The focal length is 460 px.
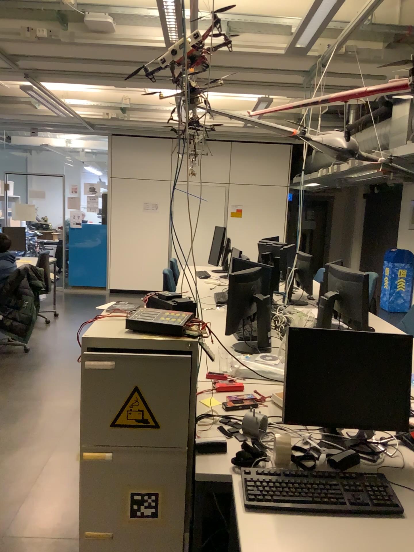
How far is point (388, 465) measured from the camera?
1.55 meters

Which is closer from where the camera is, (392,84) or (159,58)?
(392,84)

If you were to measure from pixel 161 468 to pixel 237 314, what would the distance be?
4.09 feet

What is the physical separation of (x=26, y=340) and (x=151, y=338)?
3.62 m

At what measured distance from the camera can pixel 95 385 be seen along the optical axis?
5.20ft

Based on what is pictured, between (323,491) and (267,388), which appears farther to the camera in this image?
(267,388)

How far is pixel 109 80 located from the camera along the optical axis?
4.28 meters

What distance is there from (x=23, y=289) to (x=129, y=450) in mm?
3504

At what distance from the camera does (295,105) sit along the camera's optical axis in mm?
1920

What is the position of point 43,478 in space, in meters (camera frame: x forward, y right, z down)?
(2.59, -0.92, 1.18)

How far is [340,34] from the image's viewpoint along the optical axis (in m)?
3.18

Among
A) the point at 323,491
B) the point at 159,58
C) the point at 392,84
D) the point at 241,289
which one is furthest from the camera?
the point at 159,58

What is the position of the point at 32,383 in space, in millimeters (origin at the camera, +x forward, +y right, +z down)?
(3928, -1490, 976)

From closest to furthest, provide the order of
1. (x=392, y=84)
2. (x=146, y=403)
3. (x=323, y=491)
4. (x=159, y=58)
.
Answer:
(x=323, y=491)
(x=146, y=403)
(x=392, y=84)
(x=159, y=58)

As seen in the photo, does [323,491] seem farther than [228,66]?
No

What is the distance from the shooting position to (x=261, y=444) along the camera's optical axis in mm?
1596

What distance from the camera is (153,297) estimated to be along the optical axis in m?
2.02

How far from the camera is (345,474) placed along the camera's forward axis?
1.43 metres

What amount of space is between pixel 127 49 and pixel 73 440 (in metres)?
3.07

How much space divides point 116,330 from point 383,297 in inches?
116

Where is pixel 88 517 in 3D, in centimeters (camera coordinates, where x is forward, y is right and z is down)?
(165, -42, 89)

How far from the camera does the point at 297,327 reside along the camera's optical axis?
1.81 meters

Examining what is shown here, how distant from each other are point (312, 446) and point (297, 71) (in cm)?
335
